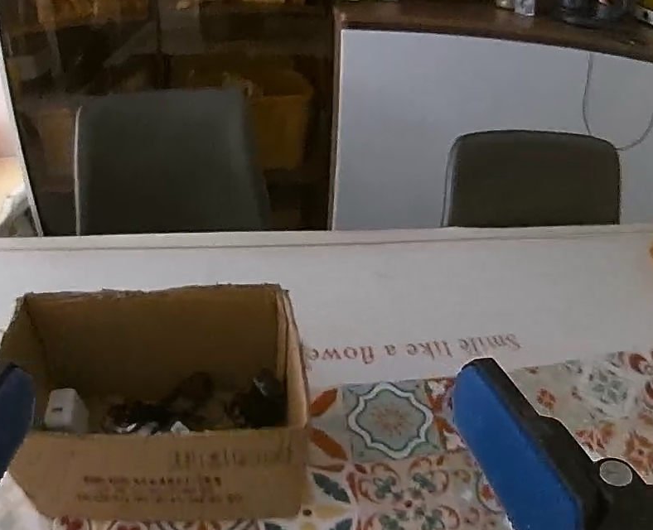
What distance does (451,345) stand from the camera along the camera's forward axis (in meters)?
0.594

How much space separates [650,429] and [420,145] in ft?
2.805

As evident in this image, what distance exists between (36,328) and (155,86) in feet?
3.103

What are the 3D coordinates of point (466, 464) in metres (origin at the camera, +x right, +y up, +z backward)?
(0.142, -0.195, -0.463)

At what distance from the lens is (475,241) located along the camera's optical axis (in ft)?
2.558

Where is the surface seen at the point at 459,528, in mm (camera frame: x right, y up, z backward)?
(127, -237, -407)

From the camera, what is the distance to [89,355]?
440 mm

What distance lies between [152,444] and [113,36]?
112.0 centimetres

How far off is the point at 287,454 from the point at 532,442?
270 mm

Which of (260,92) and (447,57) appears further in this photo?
(260,92)

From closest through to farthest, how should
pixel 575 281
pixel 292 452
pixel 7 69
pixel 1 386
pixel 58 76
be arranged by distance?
1. pixel 1 386
2. pixel 292 452
3. pixel 575 281
4. pixel 7 69
5. pixel 58 76

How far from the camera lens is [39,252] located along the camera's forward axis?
683 millimetres

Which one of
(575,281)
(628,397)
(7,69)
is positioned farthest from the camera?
(7,69)

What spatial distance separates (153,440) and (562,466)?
0.279 m

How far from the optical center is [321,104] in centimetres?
127.5

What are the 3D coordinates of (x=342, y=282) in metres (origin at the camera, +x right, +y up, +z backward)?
(0.022, -0.024, -0.682)

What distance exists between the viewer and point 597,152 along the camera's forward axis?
2.687 ft

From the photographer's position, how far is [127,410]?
44.6cm

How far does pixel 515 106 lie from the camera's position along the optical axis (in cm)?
114.3

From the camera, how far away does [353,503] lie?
0.427m

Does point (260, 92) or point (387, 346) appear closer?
point (387, 346)

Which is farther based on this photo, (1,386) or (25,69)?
(25,69)
